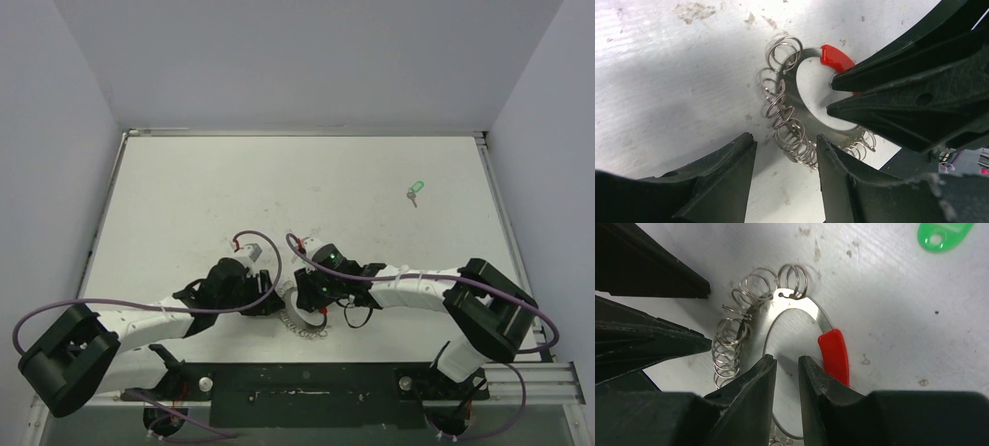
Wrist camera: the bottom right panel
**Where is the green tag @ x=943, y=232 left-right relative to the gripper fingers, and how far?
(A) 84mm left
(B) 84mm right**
B

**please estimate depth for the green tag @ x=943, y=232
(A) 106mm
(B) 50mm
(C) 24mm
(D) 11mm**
A

